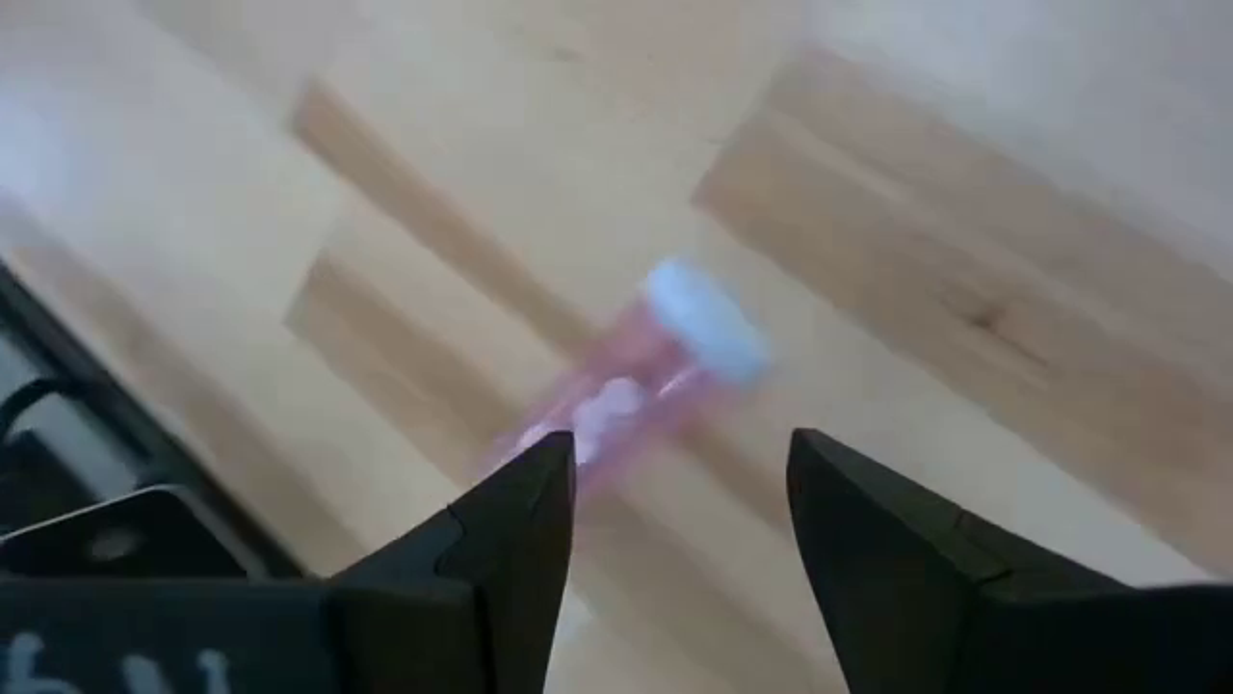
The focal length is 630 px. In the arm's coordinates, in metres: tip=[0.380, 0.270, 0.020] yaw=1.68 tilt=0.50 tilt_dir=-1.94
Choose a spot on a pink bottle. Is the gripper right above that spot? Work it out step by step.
Pink bottle: pixel (646, 376)
Going straight down, the gripper lands at: (724, 426)
Gap right in the picture ≈ -0.017 m
Gap up in the picture ≈ 0.010 m
Picture right, in the arm's axes = (cos(yaw), sin(yaw)) = (cos(1.68), sin(1.68)) = (-0.109, 0.994)
Picture up, in the arm's axes = (-sin(yaw), cos(yaw)) = (-0.994, -0.109)
Move = gap right × picture right + gap up × picture up = -0.017 × (-0.109, 0.994) + 0.010 × (-0.994, -0.109) = (-0.008, -0.018) m
Target = tip + move = (0.380, 0.270) + (-0.008, -0.018) = (0.372, 0.252) m
Distance to move = √((-0.008)² + (-0.018)²) = 0.01970 m
Lined up (within 0.02 m)? 0.01970 < 0.02, so yes
